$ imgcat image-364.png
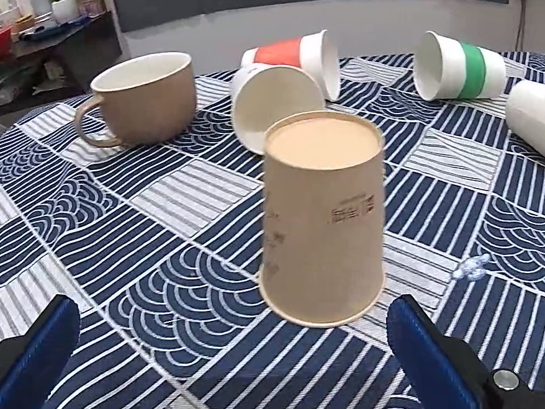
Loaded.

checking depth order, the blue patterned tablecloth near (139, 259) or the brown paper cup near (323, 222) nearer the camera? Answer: The brown paper cup is nearer.
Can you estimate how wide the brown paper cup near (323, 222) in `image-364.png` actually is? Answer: It measures about 2.1 inches.
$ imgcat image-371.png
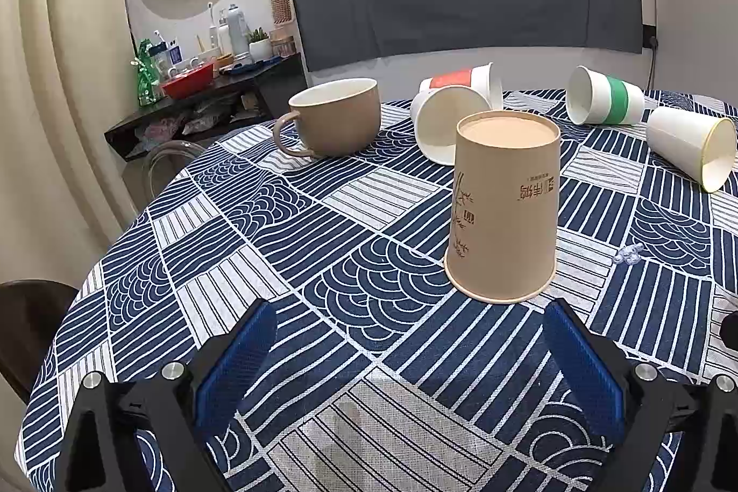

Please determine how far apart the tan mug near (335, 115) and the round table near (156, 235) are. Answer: Looks like 8.9 inches.
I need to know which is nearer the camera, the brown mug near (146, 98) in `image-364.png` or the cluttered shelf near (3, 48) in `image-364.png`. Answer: The brown mug is closer.
